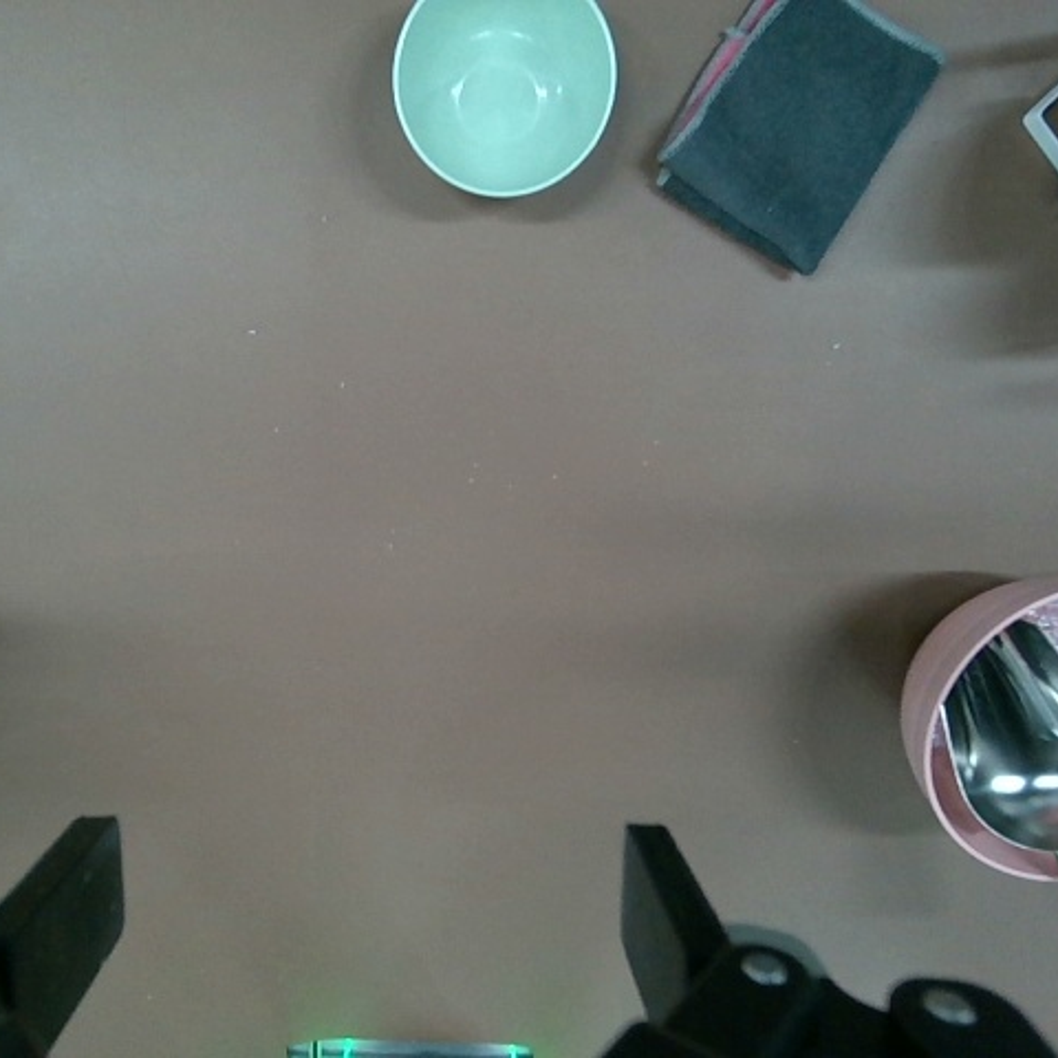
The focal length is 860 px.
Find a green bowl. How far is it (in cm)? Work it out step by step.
Position in the image: (505, 82)
Edge pixels: (395, 99), (613, 99)
Span in the image = 613 - 395 = 218 px
True span ≈ 12.1 cm
Depth = focal length × true span / span in the image = 860 × 12.1 / 218 = 47.7 cm
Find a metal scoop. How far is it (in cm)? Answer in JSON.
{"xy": [1039, 754], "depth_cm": 54.1}
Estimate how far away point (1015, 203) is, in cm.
51.9
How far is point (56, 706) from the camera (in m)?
0.607
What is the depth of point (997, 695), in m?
0.544
